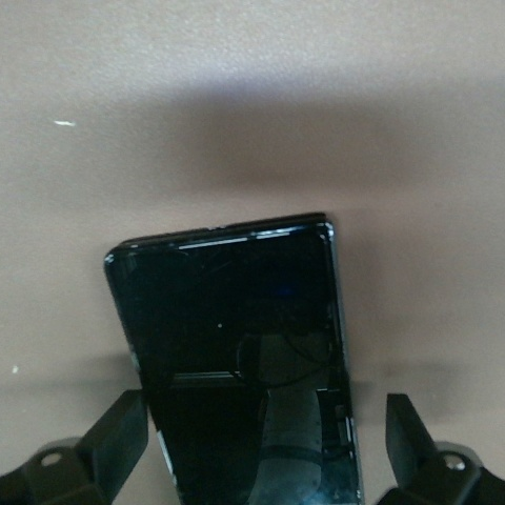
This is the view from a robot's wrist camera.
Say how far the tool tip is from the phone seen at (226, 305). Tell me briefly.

Approximately 5.6 cm.

